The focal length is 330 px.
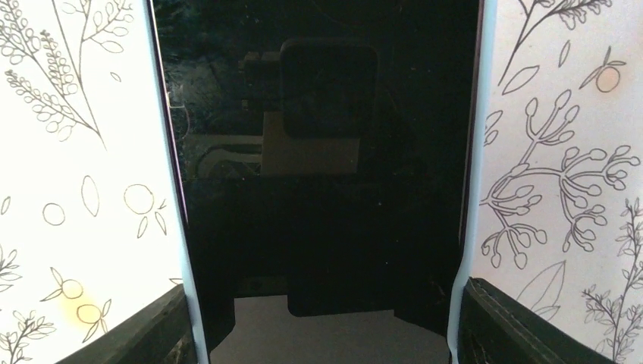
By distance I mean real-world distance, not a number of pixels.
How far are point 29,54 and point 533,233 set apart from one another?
0.144 metres

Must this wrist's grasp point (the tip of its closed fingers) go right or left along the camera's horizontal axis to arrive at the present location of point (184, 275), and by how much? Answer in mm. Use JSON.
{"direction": "left", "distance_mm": 41}

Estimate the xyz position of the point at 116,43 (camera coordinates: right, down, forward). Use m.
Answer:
(-0.049, -0.034, 0.077)

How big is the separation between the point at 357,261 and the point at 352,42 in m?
0.054

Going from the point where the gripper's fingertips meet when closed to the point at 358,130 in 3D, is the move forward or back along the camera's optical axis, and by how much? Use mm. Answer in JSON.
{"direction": "back", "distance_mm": 18}

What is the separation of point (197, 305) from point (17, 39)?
3.06 inches

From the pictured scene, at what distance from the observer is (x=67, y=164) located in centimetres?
8.3

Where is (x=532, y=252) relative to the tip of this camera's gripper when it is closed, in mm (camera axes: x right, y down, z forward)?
(65, -12, 8)

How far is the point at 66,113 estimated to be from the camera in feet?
0.262

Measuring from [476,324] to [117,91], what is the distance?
4.21 inches

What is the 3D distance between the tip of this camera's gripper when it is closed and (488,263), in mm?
52

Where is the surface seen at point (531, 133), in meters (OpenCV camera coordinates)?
(0.059, -0.015, 0.092)

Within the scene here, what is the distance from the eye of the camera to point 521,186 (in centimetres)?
9.6

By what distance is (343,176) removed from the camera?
0.080 metres

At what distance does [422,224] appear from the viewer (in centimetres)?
8.4

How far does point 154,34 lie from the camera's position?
2.77 inches

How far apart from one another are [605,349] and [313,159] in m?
0.130

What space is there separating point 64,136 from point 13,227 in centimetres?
3.0

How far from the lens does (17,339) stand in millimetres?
95

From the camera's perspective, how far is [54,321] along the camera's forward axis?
9.5 cm

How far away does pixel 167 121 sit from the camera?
0.075 meters

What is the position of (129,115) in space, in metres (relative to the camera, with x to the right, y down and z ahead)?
(-0.049, -0.017, 0.081)
